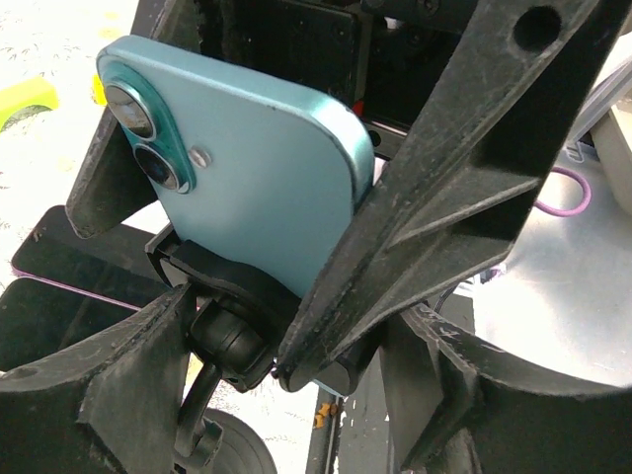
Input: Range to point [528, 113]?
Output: 100 millimetres
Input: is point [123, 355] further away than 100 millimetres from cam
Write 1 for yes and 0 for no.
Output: 0
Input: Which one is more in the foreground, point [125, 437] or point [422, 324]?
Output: point [125, 437]
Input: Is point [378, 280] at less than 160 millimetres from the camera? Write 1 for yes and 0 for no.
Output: 1
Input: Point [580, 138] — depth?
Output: 674 millimetres
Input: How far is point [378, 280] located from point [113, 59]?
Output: 75 millimetres
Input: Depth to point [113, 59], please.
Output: 90 millimetres
